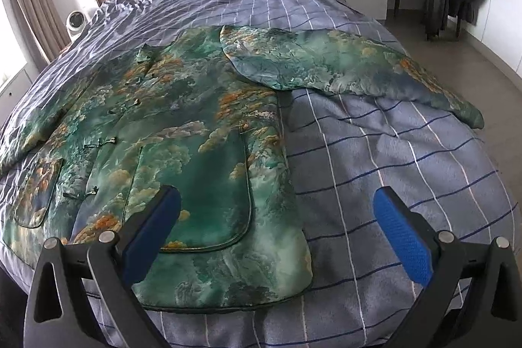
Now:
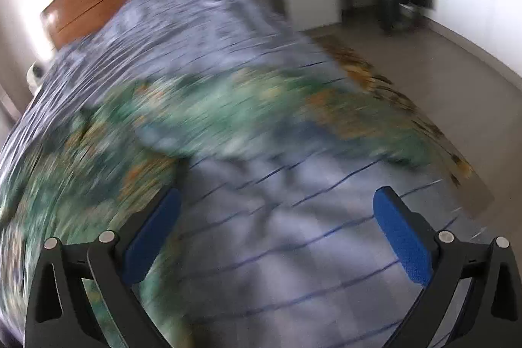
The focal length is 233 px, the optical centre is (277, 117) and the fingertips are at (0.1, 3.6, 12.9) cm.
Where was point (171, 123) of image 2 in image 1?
[270, 60]
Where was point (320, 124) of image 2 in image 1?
[414, 78]
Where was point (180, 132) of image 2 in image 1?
[281, 68]
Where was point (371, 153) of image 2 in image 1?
[449, 106]
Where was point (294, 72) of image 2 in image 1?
[378, 42]
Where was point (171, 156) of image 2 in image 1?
[273, 87]
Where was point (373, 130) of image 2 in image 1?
[447, 93]
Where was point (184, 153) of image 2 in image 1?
[288, 85]
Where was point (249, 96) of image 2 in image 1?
[348, 50]
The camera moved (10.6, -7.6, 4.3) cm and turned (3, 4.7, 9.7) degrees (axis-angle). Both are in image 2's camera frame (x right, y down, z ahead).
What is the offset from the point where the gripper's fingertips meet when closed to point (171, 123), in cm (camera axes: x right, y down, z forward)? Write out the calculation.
Match in image 1: (270, 60)
Lens distortion: too large to triangulate
Estimated depth ≈ 32.9 cm
Right of the camera ≈ -16.0 cm
Down from the camera ≈ 0.9 cm
Offset = (right, down, depth) - fingertips = (-16.0, 0.9, 32.9) - (0.1, 3.6, 12.9) = (-16.1, -2.7, 20.0) cm
Between the fingers? no
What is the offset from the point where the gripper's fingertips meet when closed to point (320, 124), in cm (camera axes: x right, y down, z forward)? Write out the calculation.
Match in image 1: (414, 78)
Lens distortion: too large to triangulate
Estimated depth ≈ 25.7 cm
Right of the camera = (x - centre x) × depth / focal length = (320 - 277) × 25.7 / 233 = 4.7 cm
Down from the camera = (y - centre y) × depth / focal length = (124 - 117) × 25.7 / 233 = 0.8 cm
Offset = (right, down, depth) - fingertips = (4.7, 0.8, 25.7) - (0.1, 3.6, 12.9) = (4.6, -2.8, 12.8) cm
Between the fingers? no
